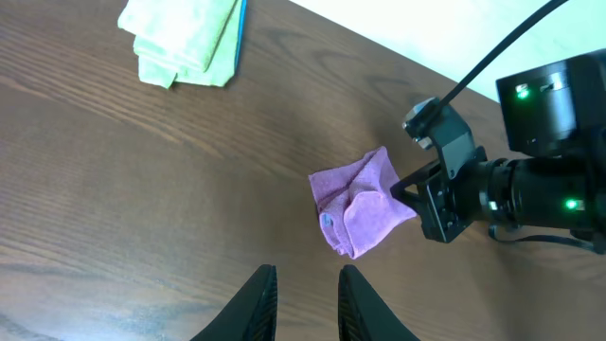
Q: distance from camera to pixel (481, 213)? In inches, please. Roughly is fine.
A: I'd estimate 11 in.
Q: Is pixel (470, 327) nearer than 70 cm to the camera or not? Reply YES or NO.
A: YES
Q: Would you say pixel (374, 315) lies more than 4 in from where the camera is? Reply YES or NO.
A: NO
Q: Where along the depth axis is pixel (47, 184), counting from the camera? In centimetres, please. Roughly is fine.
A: Roughly 35 cm from the viewpoint.
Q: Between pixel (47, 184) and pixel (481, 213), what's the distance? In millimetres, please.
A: It's about 459 mm.
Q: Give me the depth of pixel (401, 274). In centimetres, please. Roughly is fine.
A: About 47 cm.
